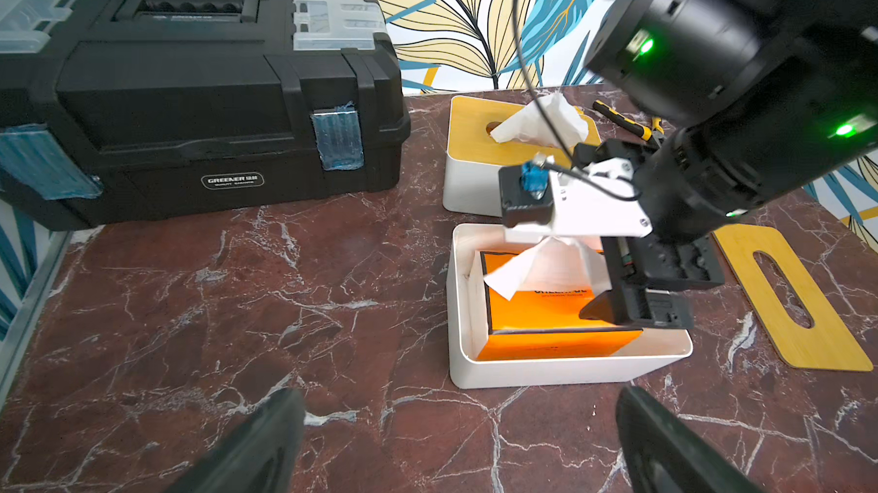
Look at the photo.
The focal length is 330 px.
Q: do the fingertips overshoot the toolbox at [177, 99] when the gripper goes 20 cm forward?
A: no
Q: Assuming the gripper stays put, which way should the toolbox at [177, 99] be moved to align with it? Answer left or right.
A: right
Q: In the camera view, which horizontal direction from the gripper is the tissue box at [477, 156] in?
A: right
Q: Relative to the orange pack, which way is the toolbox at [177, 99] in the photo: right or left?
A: left
